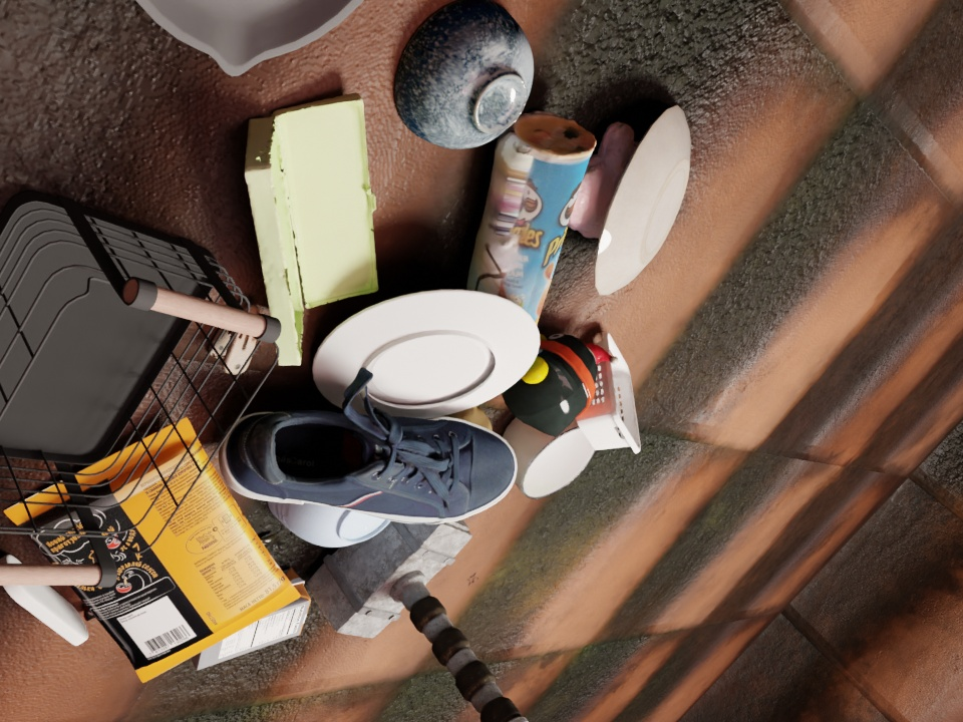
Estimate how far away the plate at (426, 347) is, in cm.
83.6
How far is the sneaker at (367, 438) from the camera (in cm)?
82.5
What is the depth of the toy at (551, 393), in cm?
98.6
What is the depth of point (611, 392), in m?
1.01
